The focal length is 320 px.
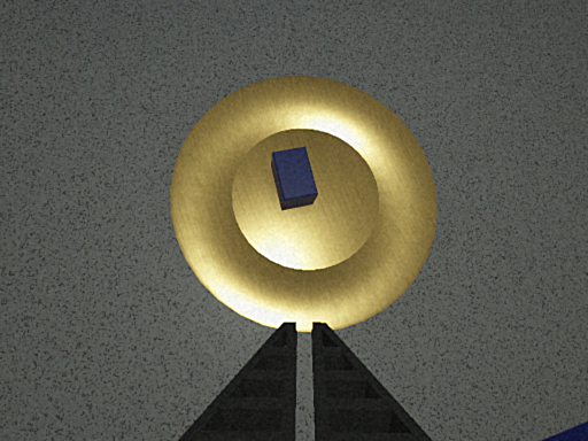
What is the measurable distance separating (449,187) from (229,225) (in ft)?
0.698

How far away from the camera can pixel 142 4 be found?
0.322m

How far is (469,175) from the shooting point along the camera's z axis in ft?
1.021

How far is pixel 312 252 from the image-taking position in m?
0.273

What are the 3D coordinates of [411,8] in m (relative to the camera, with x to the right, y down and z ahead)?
(0.133, -0.239, 0.355)

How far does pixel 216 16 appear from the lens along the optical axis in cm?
32.7

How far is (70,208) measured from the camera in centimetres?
26.6

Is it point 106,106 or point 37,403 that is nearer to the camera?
point 37,403

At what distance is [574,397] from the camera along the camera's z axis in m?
0.269

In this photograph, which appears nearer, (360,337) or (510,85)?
(360,337)

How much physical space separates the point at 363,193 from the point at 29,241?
0.934ft

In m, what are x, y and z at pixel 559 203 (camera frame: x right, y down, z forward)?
(0.264, -0.017, 0.313)

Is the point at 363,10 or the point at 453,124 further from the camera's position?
the point at 363,10

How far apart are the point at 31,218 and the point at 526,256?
43.9 cm

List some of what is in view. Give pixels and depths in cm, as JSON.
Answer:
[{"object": "plate", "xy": [320, 240], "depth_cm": 27.6}, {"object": "block", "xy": [293, 178], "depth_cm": 25.4}]

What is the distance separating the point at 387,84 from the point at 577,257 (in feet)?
0.817

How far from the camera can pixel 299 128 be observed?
30.1cm

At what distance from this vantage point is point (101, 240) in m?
0.262
